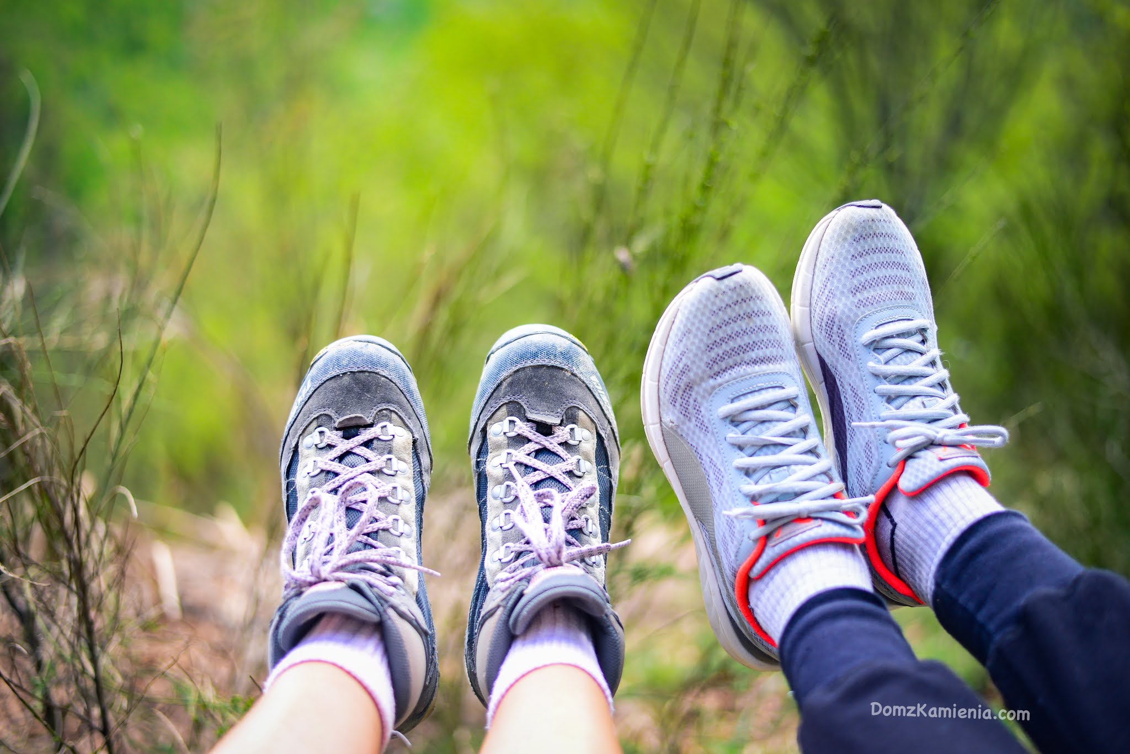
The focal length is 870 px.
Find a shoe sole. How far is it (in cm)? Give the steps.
Pixel: (813, 356)
Endpoints: (816, 224), (890, 607)
Span in the image = sqrt((890 - 816)**2 + (607 - 224)**2) = 390 px
Real span ~ 25.4 cm
Depth = focal length * real span / span in the image = 870 * 25.4 / 390 = 56.7 cm
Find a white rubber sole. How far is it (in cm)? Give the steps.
Pixel: (667, 466)
Endpoints: (667, 306), (741, 663)
Span in the image = sqrt((741 - 667)**2 + (663 - 306)**2) = 365 px
Real span ~ 22.6 cm
Depth = focal length * real span / span in the image = 870 * 22.6 / 365 = 53.9 cm
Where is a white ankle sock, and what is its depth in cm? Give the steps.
Pixel: (929, 527)
Endpoints: (889, 567), (974, 480)
Span in the image = sqrt((974 - 889)**2 + (567 - 480)**2) = 122 px
Real span ~ 6.6 cm
Depth = focal length * real span / span in the image = 870 * 6.6 / 122 = 47.1 cm
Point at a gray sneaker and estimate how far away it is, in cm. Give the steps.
Pixel: (739, 444)
Endpoints: (712, 271), (773, 668)
Span in the image = sqrt((773 - 712)**2 + (668 - 271)**2) = 402 px
Real span ~ 24.6 cm
Depth = focal length * real span / span in the image = 870 * 24.6 / 402 = 53.2 cm
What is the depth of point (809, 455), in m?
0.51
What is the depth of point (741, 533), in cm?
49.0
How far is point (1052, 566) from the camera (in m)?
0.41
